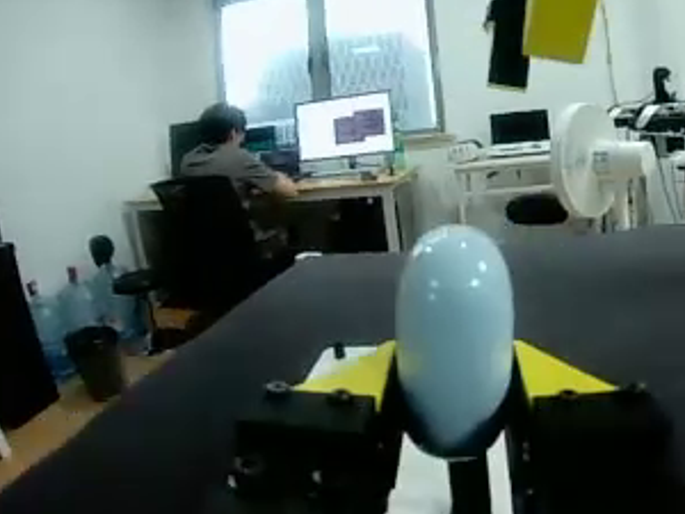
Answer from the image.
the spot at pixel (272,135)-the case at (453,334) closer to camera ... The case at (453,334).
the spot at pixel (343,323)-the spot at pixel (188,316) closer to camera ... The spot at pixel (343,323).
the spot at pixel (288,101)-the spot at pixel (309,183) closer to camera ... The spot at pixel (309,183).
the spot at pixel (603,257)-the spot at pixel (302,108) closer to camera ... The spot at pixel (603,257).
